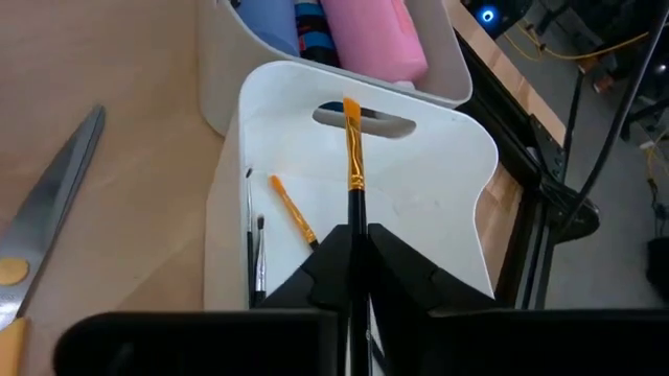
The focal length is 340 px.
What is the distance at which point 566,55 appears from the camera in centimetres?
334.6

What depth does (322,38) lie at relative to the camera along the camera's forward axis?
21.0 centimetres

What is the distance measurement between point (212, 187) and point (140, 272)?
49mm

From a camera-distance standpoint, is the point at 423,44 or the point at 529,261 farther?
the point at 529,261

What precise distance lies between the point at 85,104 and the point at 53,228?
6.2cm

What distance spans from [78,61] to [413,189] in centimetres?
19.2

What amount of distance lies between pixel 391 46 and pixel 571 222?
0.251m

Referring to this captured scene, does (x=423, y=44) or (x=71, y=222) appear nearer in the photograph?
(x=71, y=222)

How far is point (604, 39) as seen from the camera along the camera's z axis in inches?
134.55

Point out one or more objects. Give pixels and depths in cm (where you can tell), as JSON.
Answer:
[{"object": "thin paintbrush", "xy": [353, 158]}, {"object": "pink bottle", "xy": [371, 37], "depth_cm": 19.5}, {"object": "blue-and-white tube", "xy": [308, 26], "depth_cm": 21.1}, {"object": "white tray", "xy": [440, 210], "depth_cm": 20.1}]

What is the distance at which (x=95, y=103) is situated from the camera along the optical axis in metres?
0.165

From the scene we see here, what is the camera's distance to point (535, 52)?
2960 millimetres

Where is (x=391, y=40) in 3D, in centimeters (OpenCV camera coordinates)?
(3.3, -8.3, 19.2)

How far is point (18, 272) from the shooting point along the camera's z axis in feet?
0.410

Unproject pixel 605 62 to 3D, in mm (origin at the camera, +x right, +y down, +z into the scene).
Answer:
(2804, -1283, 3471)

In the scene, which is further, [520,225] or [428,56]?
[520,225]

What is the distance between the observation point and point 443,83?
7.86 inches

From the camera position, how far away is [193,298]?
15.5 cm
